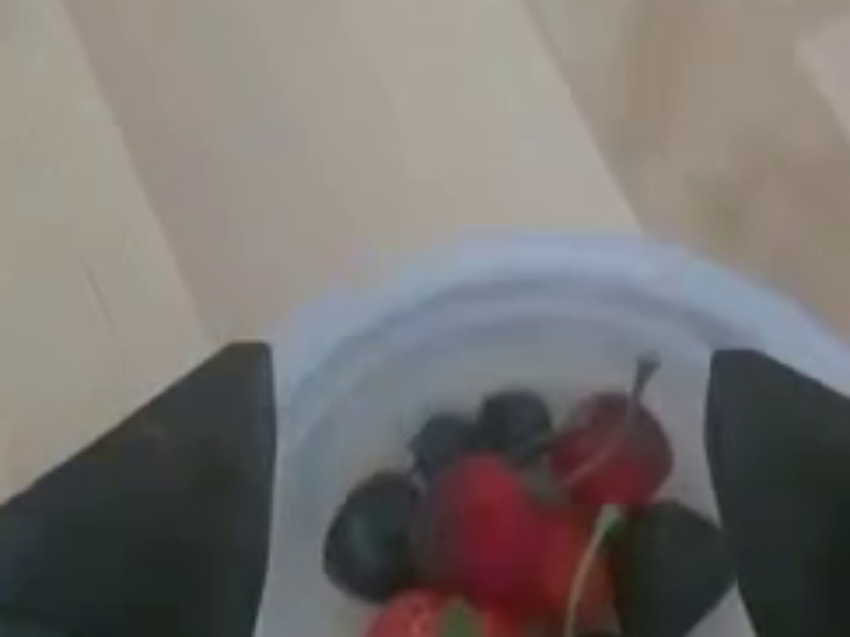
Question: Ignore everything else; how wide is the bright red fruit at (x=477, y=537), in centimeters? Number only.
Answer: 2.2

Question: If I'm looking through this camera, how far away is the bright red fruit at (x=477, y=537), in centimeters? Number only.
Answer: 20.0

